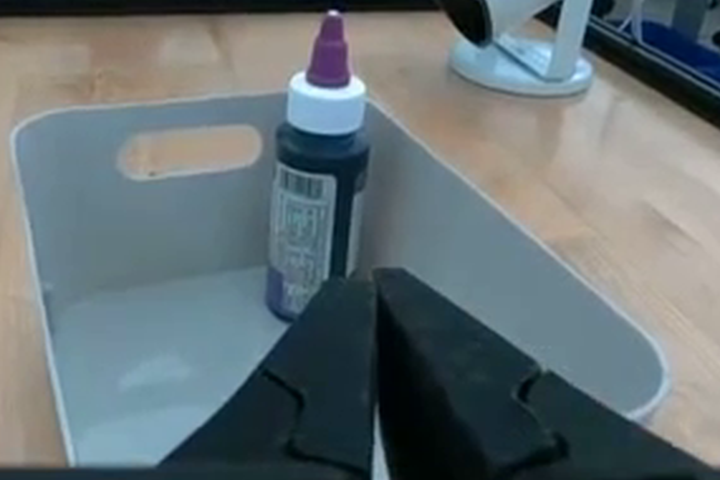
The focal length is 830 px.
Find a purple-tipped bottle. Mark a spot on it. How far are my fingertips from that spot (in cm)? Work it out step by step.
Where the fingertips would meet: pixel (371, 299), depth ≈ 10.9 cm
Purple-tipped bottle: pixel (319, 183), depth ≈ 29.0 cm
Ahead = object depth - fingertip depth = 29.0 - 10.9 = 18.1 cm
Right of the fingertips ≈ -0.1 cm
Down from the fingertips ≈ -1.0 cm
Distance = √(ahead² + right² + down²) = √(18.1² + (-0.1)² + (-1.0)²) = 18.1 cm
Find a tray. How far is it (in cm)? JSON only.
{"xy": [162, 327], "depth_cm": 31.7}
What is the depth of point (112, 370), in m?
0.29
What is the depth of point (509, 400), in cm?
7.0
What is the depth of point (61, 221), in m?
0.31
